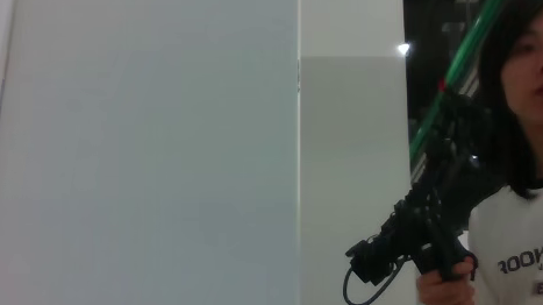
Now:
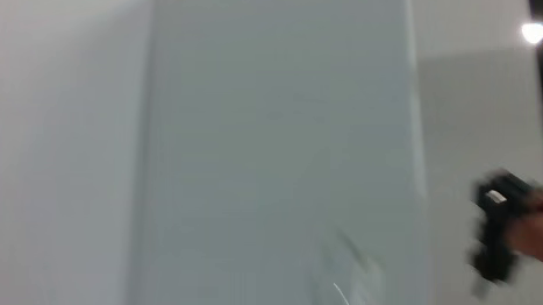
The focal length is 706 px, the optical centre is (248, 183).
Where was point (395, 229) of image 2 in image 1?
[270, 227]
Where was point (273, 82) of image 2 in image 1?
[154, 59]
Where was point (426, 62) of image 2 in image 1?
[304, 62]
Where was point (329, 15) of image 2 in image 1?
out of view
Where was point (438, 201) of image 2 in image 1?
[306, 201]
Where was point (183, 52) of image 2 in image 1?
[54, 15]
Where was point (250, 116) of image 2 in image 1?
[125, 94]
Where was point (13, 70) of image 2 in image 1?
out of view
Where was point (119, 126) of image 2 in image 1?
out of view
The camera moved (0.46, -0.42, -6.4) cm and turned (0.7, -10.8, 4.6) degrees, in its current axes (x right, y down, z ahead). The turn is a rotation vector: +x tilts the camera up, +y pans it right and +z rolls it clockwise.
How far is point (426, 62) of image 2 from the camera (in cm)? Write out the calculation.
Match in image 1: (304, 62)
Lens distortion: small
Without the rotation = (304, 62) rotated by (-0.7, 10.8, -4.6) degrees = (431, 57)
Shift in x = 431 - 426 = 5 px, too small to triangulate
Depth: about 213.7 cm
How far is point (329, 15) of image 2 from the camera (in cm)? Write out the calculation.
Match in image 1: out of view, so can't triangulate
Depth: about 102.7 cm
